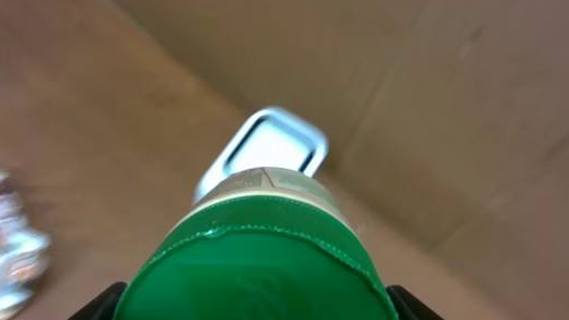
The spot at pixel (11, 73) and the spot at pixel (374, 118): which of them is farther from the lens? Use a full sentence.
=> In terms of distance to the camera, between the spot at pixel (11, 73) and the spot at pixel (374, 118) the larger belongs to the spot at pixel (11, 73).
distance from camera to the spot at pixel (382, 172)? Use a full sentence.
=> The camera is separated from the spot at pixel (382, 172) by 409 millimetres.
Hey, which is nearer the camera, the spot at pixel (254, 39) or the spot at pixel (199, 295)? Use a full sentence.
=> For the spot at pixel (254, 39) versus the spot at pixel (199, 295), closer to the camera is the spot at pixel (199, 295).
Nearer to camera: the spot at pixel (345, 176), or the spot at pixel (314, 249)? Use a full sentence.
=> Looking at the spot at pixel (345, 176) and the spot at pixel (314, 249), the camera sits closer to the spot at pixel (314, 249).
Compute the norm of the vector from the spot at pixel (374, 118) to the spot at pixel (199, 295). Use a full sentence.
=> Measured in 3D, the distance from the spot at pixel (374, 118) to the spot at pixel (199, 295) is 331 millimetres.
